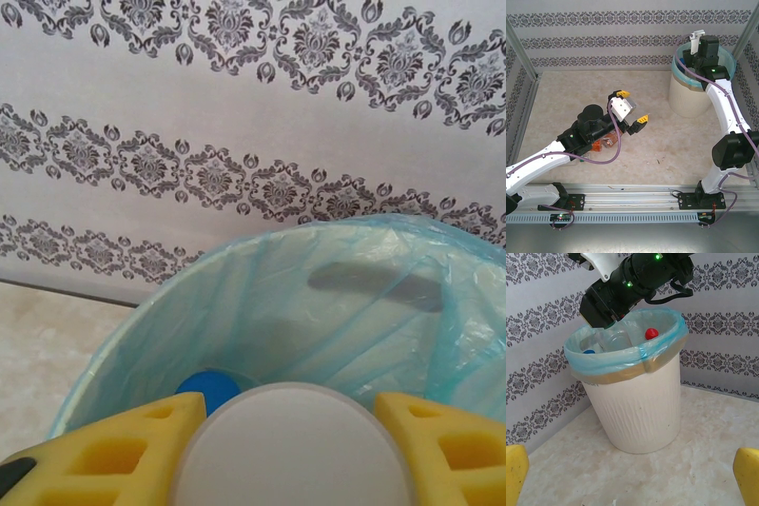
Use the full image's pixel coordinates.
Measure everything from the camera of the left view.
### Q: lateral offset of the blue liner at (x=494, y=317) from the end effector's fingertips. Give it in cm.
Roughly 12.0 cm to the right for the blue liner at (x=494, y=317).

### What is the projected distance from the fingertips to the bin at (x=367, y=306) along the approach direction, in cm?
Roughly 15.7 cm.

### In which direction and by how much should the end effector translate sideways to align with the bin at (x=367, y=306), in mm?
Approximately 54 mm to the right.

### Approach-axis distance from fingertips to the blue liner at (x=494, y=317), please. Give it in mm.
The blue liner at (x=494, y=317): 127 mm.

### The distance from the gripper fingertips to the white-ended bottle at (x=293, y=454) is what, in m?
0.026 m.

